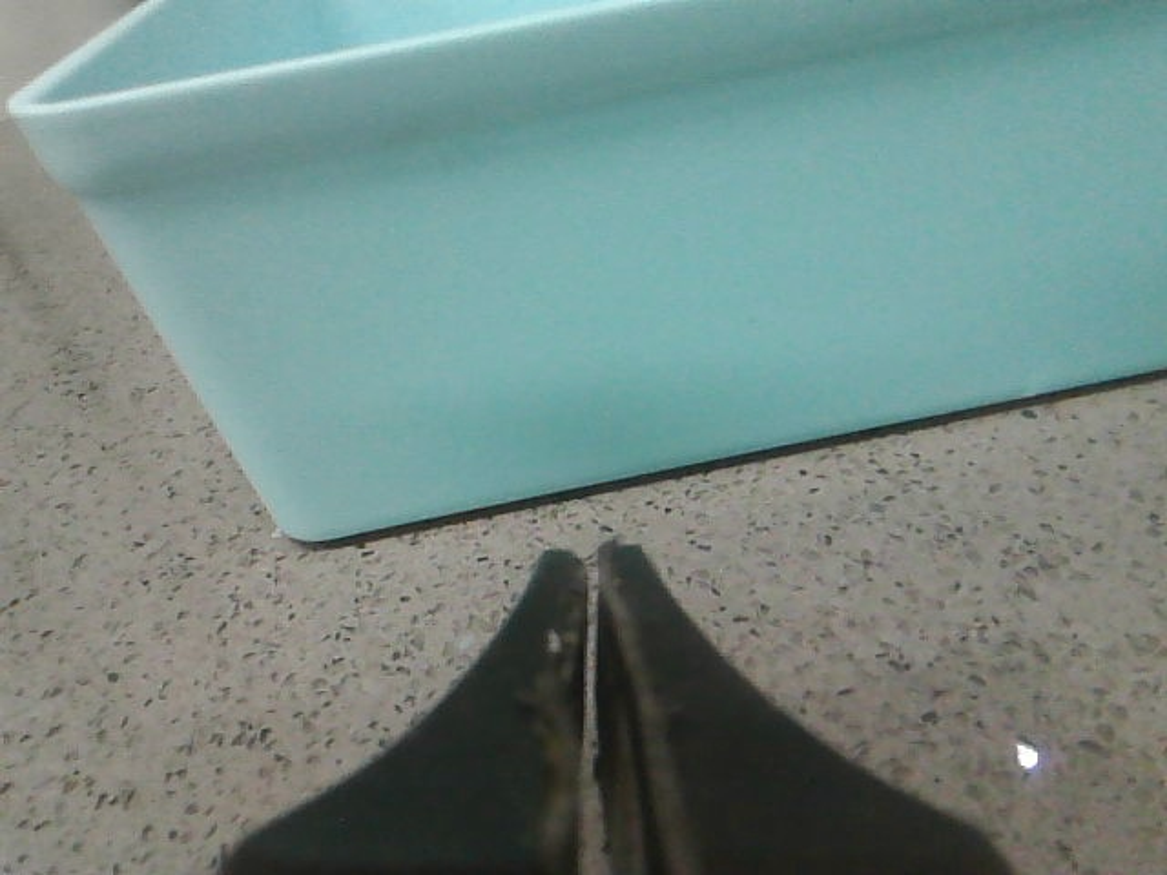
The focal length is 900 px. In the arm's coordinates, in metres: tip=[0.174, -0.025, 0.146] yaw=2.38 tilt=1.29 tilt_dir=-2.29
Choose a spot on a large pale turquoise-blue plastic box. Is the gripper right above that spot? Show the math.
Large pale turquoise-blue plastic box: pixel (464, 256)
Spot straight below the gripper: (602, 821)
Gap right in the image ≈ -0.019 m
Gap up in the image ≈ 0.066 m
Image right, in the arm's axes = (cos(yaw), sin(yaw)) = (cos(2.38), sin(2.38)) = (-0.724, 0.690)
Image up, in the arm's axes = (-sin(yaw), cos(yaw)) = (-0.690, -0.724)
Move = gap right * image right + gap up * image up = -0.019 * (-0.724, 0.690) + 0.066 * (-0.690, -0.724) = (-0.032, -0.061) m
Target = tip + move = (0.174, -0.025) + (-0.032, -0.061) = (0.142, -0.086) m
Length of the move = sqrt((-0.032)^2 + (-0.061)^2) = 0.069 m
Lined up (within 0.02 m)? 0.069 >= 0.02, so no
